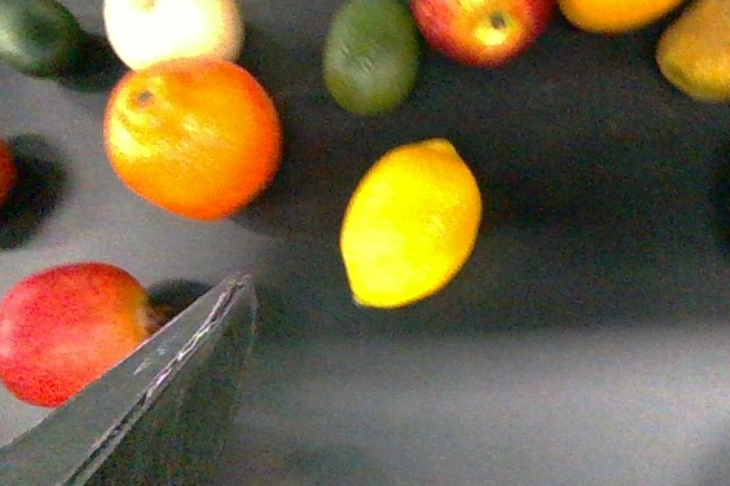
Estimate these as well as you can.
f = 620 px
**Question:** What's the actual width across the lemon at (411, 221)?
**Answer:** Close to 74 millimeters.

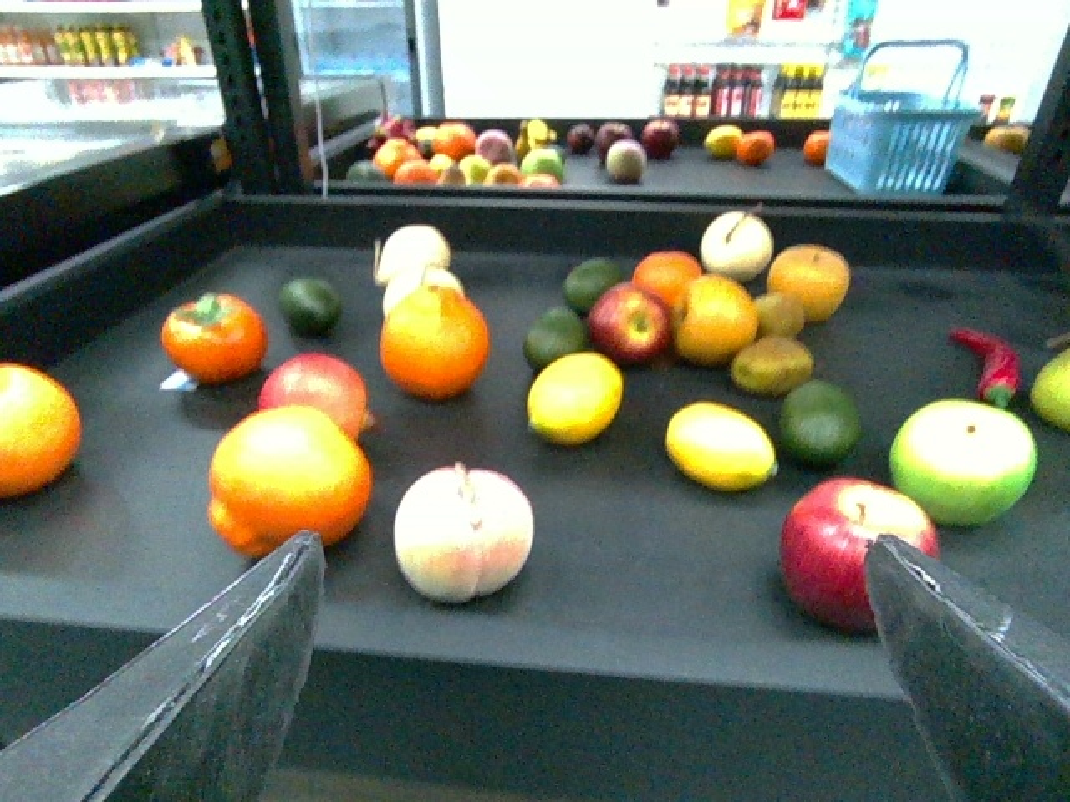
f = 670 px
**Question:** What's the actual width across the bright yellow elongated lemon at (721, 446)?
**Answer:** Close to 85 millimeters.

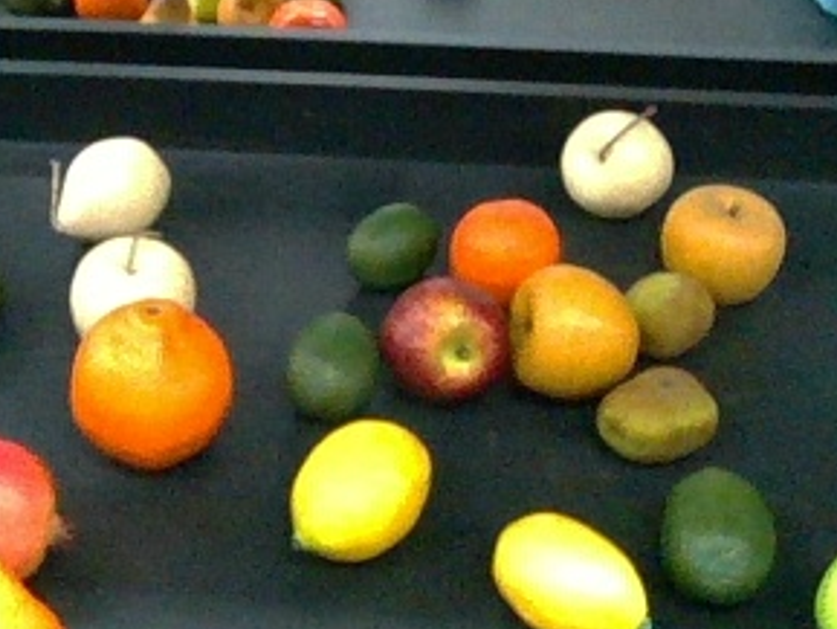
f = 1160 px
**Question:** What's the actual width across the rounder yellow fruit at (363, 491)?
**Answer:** Close to 73 millimeters.

